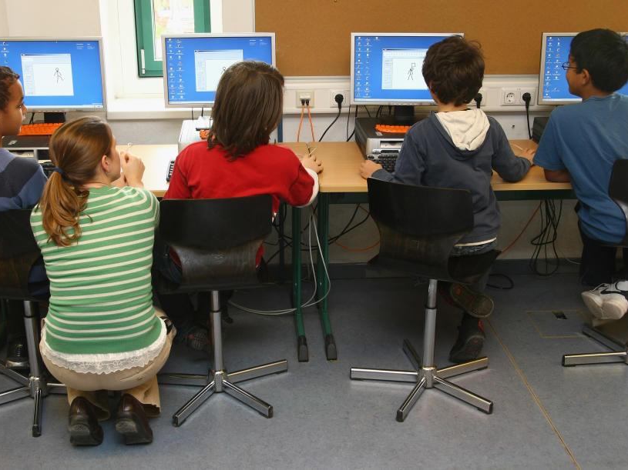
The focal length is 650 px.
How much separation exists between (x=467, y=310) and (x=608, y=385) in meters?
0.53

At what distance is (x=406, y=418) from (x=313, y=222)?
119 centimetres

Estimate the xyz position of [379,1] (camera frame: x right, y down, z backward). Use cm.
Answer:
(28, -100, -281)

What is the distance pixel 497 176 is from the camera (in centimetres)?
238

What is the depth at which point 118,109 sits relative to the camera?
2895mm

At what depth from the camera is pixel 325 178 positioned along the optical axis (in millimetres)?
2315

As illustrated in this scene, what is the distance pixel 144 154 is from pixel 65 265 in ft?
3.52

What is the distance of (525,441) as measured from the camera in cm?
196

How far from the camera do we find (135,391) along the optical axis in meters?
1.92

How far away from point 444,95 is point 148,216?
977 millimetres

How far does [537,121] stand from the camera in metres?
2.81

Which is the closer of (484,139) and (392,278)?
(484,139)

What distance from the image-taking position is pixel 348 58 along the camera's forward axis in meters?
2.88

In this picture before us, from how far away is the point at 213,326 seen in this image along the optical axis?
2.08 meters

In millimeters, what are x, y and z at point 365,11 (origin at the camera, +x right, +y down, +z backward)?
(222, -964, -2822)

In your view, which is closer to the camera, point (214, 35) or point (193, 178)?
point (193, 178)

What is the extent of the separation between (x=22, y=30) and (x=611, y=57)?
230 centimetres

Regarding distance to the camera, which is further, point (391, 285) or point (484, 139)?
point (391, 285)

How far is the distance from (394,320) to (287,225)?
718mm

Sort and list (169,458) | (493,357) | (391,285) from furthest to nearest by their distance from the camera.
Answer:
(391,285) > (493,357) > (169,458)

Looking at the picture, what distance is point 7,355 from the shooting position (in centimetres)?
234

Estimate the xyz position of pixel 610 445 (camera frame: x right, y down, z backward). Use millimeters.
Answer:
(877, 622, -1945)

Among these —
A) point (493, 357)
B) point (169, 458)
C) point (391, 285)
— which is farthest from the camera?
point (391, 285)
